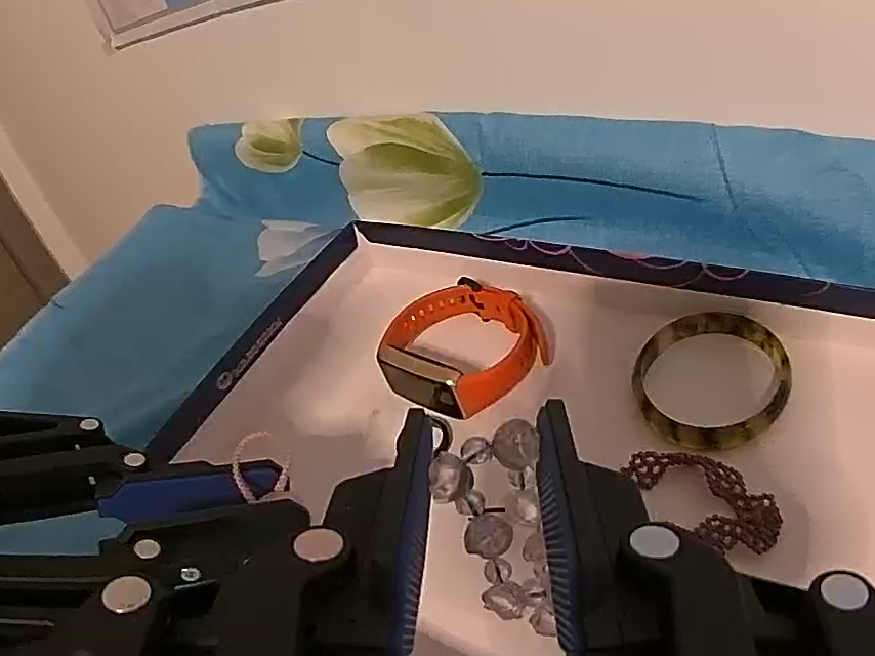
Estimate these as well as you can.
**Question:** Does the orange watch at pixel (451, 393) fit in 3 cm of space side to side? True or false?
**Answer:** False

